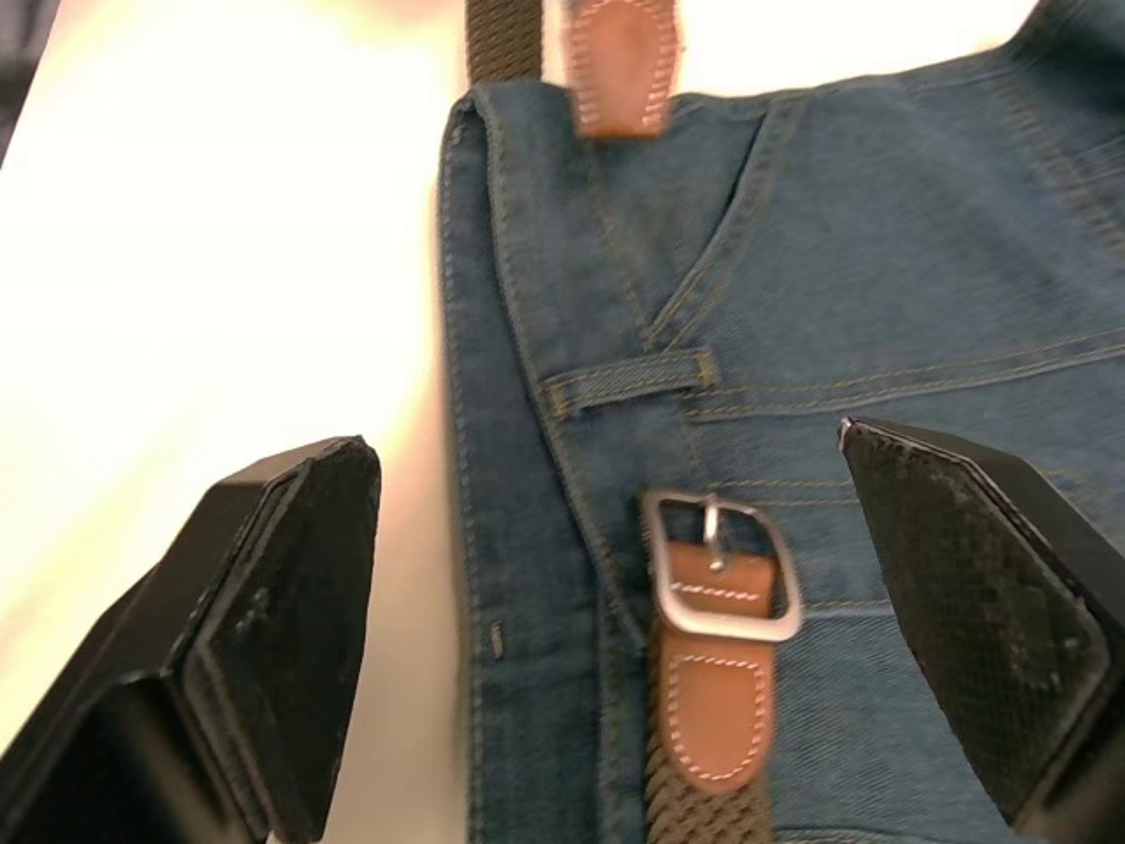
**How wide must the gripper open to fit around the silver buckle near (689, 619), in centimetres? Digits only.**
3.3

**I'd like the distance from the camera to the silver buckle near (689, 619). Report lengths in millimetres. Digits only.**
138

